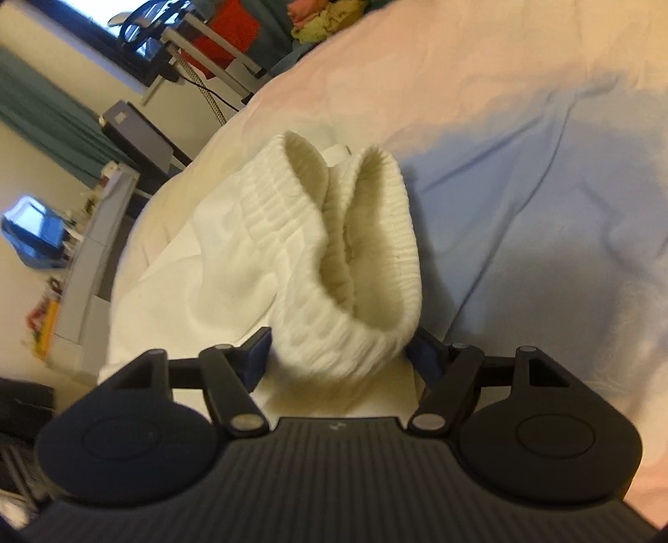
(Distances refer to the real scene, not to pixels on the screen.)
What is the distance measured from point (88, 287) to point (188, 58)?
1082mm

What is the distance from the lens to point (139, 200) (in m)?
1.755

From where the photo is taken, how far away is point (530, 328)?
137 mm

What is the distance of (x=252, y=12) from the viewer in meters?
1.013

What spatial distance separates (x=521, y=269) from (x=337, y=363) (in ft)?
0.376

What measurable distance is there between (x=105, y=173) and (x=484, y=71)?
2017mm

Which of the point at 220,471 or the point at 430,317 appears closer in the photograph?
the point at 220,471

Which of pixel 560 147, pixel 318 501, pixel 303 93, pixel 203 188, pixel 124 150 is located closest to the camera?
pixel 318 501

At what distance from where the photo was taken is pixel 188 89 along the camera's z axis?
136.8 cm

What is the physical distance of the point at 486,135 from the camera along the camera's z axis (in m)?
0.191

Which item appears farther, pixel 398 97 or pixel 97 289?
pixel 97 289

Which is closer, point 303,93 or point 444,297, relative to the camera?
point 444,297

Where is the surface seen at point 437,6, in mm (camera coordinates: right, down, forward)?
(121, -320, 274)

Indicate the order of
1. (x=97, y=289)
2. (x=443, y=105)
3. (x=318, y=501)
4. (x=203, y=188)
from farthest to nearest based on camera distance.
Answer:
1. (x=97, y=289)
2. (x=203, y=188)
3. (x=443, y=105)
4. (x=318, y=501)

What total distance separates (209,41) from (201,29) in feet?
0.233

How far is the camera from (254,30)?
860 millimetres

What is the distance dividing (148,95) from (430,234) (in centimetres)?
187.8

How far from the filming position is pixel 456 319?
16.3 cm

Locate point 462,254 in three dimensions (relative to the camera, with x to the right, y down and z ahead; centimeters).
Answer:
(7.3, -0.5, 17.5)

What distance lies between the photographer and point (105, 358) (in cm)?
102.7

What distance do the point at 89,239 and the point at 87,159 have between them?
2.367 feet

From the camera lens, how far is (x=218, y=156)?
1.587 feet

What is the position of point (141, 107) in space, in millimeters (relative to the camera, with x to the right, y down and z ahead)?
(-1173, -916, 1390)
